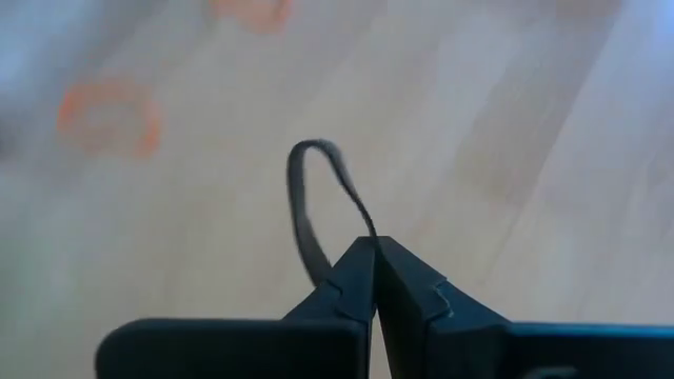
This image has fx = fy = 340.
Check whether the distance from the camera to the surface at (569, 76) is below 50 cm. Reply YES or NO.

YES

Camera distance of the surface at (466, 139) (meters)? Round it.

0.20 m

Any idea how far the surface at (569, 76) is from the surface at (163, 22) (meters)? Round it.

0.28 m

